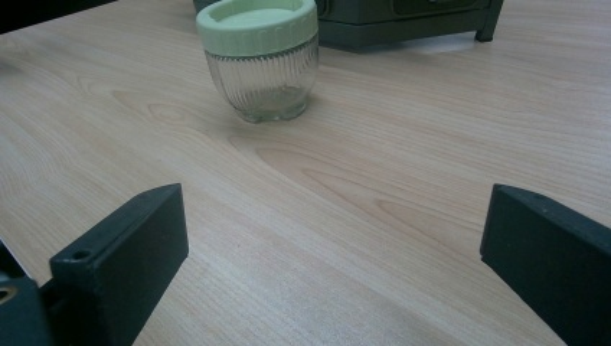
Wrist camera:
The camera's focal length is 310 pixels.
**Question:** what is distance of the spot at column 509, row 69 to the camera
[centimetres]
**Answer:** 26.6 cm.

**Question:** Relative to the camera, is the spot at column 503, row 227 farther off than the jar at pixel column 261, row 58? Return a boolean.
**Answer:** False

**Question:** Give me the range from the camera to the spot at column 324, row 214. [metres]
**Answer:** 0.167 m.

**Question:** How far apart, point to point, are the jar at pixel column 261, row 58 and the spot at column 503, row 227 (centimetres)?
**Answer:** 15.5 cm.

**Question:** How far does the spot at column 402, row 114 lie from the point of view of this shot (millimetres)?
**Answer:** 229 mm.

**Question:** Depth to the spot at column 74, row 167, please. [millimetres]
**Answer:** 215 mm.

